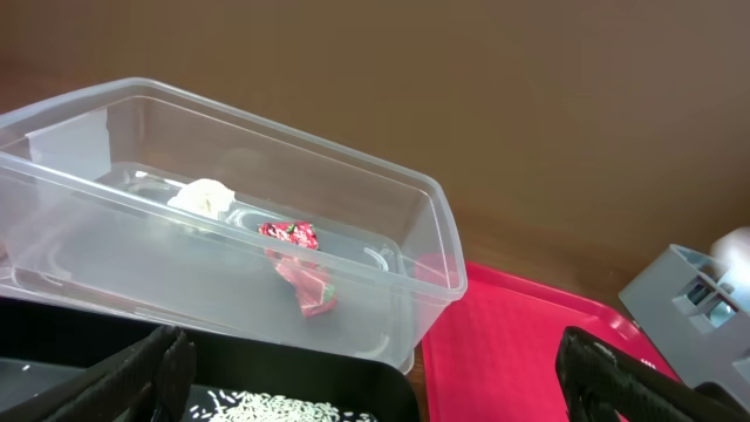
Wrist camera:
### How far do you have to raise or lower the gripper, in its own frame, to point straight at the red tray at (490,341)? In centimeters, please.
down: 20.6

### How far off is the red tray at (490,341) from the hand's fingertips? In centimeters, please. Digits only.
31.4

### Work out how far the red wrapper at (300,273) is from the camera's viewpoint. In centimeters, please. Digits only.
23.9

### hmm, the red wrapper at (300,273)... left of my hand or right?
left

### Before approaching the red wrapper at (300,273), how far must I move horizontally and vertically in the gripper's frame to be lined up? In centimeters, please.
left: 4.7; down: 6.7

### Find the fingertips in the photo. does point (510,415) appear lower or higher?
lower

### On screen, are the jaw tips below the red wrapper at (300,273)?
yes

